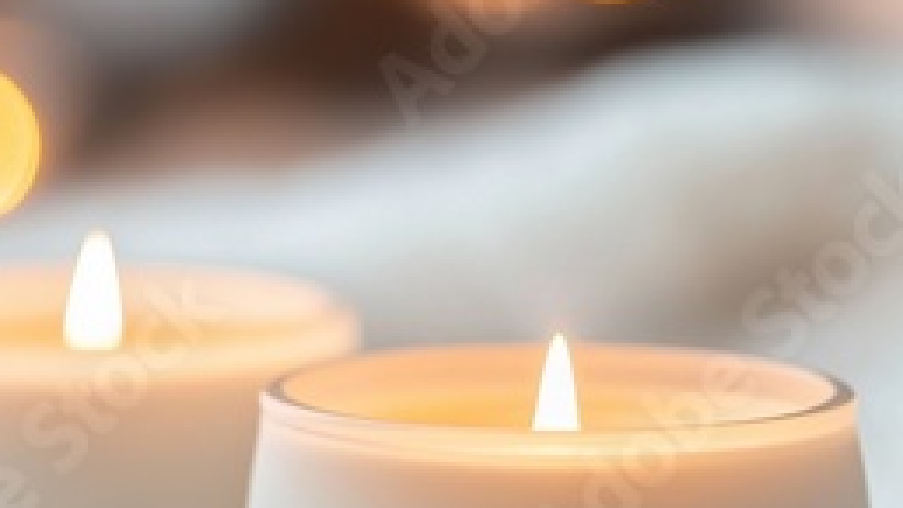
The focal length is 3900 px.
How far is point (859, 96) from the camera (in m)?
0.772
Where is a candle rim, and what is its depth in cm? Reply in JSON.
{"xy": [558, 439], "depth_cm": 53.2}
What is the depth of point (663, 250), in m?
0.767
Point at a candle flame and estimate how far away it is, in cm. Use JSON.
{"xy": [96, 299], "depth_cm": 64.8}
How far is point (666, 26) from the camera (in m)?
0.863
